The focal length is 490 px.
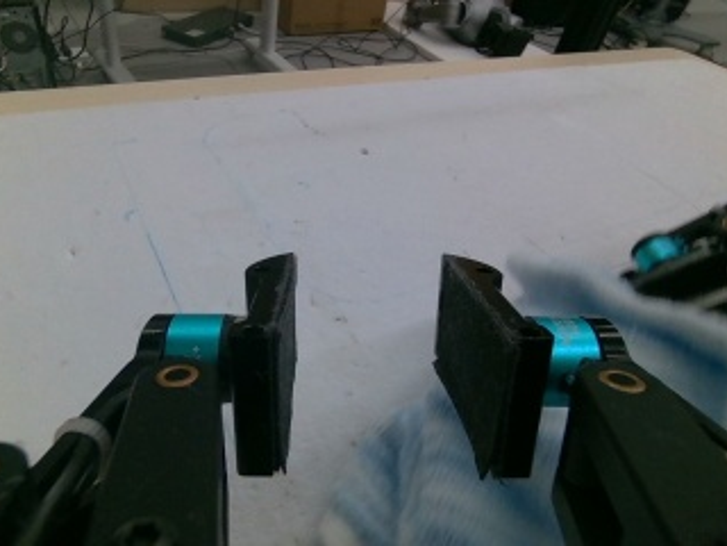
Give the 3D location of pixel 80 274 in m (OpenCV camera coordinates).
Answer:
(-0.121, 0.001, 0.200)

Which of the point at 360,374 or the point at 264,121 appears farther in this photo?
the point at 264,121

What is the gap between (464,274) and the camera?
98 mm

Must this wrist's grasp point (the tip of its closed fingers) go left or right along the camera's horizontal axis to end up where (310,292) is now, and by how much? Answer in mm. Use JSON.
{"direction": "left", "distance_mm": 24}

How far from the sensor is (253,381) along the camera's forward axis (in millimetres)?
75

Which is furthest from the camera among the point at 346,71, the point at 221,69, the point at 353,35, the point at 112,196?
the point at 353,35

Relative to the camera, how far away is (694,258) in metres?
0.18

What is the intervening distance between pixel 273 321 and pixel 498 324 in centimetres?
3.6

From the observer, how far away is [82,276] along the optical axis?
20.0 cm

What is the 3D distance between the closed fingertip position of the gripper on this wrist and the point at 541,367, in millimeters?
46

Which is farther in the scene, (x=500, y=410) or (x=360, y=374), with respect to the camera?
(x=360, y=374)

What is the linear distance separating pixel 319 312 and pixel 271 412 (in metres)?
0.13

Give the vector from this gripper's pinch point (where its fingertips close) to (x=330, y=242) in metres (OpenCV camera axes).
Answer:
(-0.017, -0.017, 0.134)

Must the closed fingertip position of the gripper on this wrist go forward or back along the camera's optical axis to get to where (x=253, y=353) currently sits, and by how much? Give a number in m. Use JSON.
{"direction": "back", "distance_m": 0.038}

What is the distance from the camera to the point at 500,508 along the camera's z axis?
0.14 m

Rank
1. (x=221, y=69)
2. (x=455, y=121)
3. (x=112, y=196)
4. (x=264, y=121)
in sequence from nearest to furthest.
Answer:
(x=112, y=196), (x=264, y=121), (x=455, y=121), (x=221, y=69)

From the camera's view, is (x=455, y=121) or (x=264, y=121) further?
(x=455, y=121)

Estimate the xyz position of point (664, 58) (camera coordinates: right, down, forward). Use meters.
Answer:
(0.351, -0.252, 0.606)

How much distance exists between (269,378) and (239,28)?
2.36m

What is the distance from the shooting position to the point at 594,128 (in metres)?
0.41

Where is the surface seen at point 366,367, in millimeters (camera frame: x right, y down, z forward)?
(1, 37, 195)

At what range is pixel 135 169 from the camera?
10.27 inches

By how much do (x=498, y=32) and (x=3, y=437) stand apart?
2611 mm

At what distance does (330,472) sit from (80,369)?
0.10 m

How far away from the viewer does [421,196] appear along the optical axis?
0.959 feet

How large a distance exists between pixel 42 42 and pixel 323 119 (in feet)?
4.43

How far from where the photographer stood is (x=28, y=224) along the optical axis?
0.707ft
